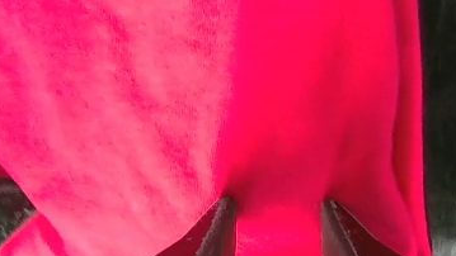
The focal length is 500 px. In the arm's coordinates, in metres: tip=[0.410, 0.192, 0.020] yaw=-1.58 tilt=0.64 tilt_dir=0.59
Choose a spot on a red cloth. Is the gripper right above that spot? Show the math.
Red cloth: pixel (144, 29)
Going straight down, the gripper lands at: (277, 210)
Offset right in the image ≈ -0.041 m
Offset up in the image ≈ 0.052 m
Image right, in the arm's axes = (cos(yaw), sin(yaw)) = (cos(-1.58), sin(-1.58)) = (-0.009, -1.000)
Image up, in the arm's axes = (-sin(yaw), cos(yaw)) = (1.000, -0.009)
Move = offset right * image right + offset up * image up = -0.041 * (-0.009, -1.000) + 0.052 * (1.000, -0.009) = (0.052, 0.041) m
New position = tip + move = (0.410, 0.192) + (0.052, 0.041) = (0.462, 0.233) m
Length of the move = sqrt(0.052^2 + 0.041^2) = 0.066 m
Lined up (within 0.02 m)? 0.066 >= 0.02, so no
